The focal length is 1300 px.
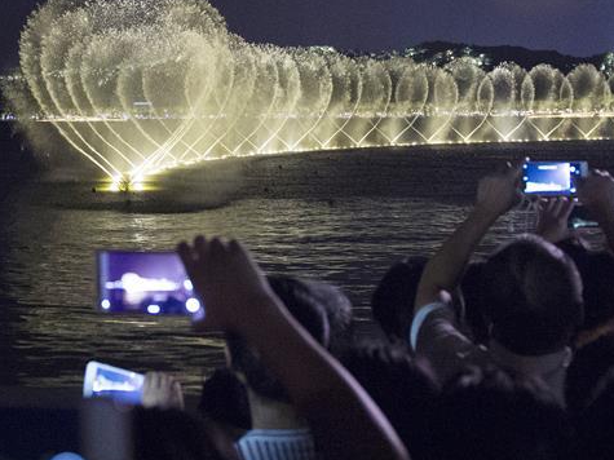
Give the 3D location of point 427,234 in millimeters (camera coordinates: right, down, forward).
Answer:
(3166, 118, 34603)

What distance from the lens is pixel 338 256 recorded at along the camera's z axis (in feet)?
94.0

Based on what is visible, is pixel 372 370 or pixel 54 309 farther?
pixel 54 309

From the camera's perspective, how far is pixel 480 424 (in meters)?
2.41

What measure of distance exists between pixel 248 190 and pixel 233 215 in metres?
15.2

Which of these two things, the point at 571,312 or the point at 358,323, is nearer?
the point at 571,312

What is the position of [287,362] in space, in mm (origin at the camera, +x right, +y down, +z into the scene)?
(-31, 213, 2092)

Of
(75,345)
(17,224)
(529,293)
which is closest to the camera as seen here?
(529,293)

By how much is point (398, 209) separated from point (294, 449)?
41.7 metres

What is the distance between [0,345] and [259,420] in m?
15.1

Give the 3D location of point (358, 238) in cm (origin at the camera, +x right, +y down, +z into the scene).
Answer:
(131, 21, 3318)

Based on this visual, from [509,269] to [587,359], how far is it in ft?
0.92

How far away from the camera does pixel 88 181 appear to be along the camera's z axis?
6536 centimetres

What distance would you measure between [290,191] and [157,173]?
60.3ft

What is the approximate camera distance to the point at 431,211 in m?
43.6

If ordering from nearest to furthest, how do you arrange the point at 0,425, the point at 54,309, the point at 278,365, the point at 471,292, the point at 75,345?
1. the point at 0,425
2. the point at 278,365
3. the point at 471,292
4. the point at 75,345
5. the point at 54,309

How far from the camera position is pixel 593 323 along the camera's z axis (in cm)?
467

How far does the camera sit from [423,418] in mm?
2662

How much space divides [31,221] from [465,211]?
45.2 ft

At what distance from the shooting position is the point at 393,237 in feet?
110

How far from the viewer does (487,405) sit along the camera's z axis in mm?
2429

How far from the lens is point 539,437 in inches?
94.1
